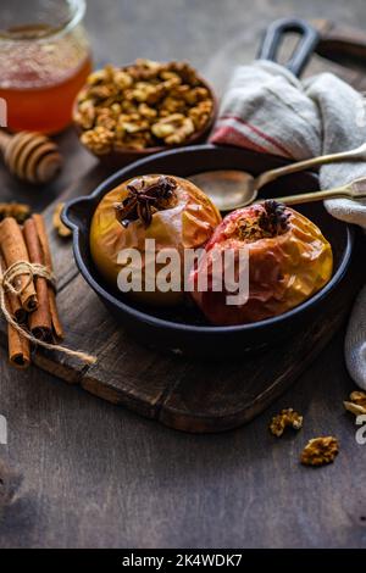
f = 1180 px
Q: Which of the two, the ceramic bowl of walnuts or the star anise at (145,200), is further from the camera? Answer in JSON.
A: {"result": "ceramic bowl of walnuts"}
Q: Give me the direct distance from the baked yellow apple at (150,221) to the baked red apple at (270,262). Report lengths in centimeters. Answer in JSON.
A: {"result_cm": 7.3}
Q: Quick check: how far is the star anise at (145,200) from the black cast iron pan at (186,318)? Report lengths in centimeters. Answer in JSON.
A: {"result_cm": 7.5}
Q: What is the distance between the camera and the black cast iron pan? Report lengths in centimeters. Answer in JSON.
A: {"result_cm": 68.6}
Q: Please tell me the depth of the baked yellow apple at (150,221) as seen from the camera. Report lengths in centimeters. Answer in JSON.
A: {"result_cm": 66.3}
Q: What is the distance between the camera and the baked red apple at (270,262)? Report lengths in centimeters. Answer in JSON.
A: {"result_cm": 64.2}
